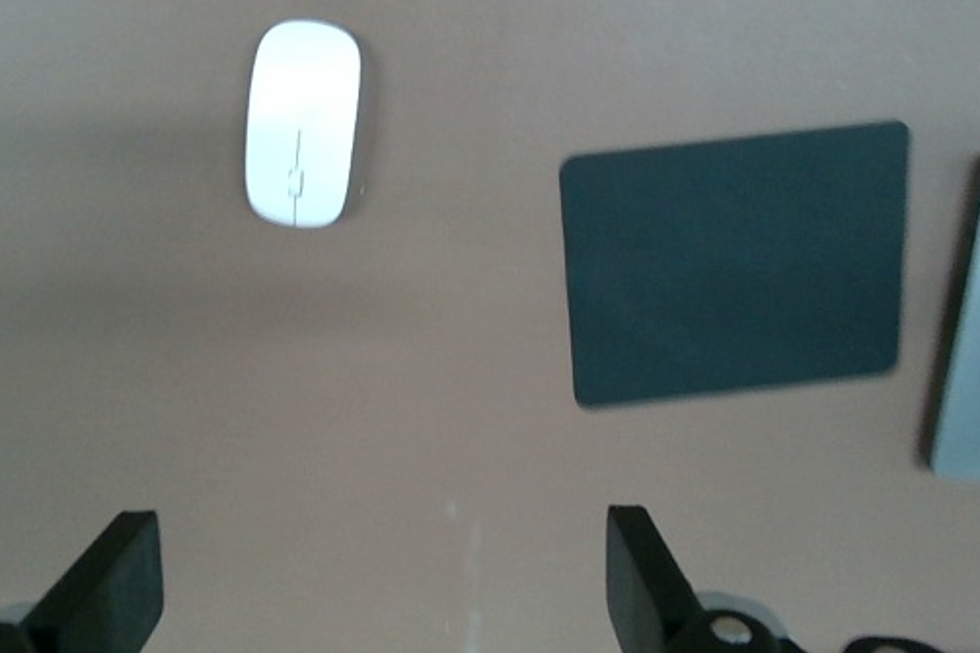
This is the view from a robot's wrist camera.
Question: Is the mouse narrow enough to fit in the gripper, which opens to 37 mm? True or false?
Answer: false

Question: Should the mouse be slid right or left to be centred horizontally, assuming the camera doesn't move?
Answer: right

